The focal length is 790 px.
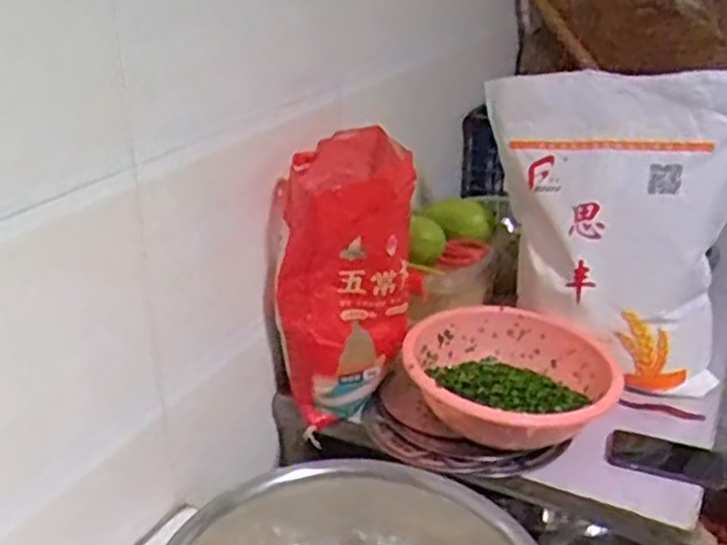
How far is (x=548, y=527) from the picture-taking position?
1430 millimetres

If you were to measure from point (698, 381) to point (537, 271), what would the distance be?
0.288 metres

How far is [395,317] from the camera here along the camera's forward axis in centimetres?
114.9

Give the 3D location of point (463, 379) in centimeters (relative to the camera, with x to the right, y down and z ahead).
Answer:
(14.7, 15.7, 116.8)

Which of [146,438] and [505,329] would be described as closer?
[146,438]

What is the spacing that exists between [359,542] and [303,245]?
38.5cm

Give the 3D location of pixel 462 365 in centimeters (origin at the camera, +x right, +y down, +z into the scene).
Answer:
(15.5, 14.5, 124.2)

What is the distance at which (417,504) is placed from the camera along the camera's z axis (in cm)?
90.9

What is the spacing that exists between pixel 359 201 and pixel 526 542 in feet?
1.516

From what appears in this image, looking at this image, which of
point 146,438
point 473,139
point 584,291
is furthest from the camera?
point 473,139

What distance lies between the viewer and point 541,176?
1.226 metres

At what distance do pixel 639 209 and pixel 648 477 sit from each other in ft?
1.212

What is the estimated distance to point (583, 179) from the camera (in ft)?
3.834

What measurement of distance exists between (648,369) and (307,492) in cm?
57.5

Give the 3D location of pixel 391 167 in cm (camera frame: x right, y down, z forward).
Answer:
(4.1, -15.2, 115.5)

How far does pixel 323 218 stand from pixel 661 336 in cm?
52.4

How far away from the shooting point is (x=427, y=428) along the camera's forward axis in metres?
1.158

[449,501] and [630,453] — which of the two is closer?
[449,501]

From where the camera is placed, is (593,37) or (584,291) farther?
(593,37)

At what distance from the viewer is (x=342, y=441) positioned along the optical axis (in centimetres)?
116.7

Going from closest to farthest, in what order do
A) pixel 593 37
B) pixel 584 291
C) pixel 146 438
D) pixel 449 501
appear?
pixel 449 501, pixel 146 438, pixel 584 291, pixel 593 37

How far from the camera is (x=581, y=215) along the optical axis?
3.883 feet

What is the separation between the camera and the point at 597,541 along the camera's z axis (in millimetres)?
1353
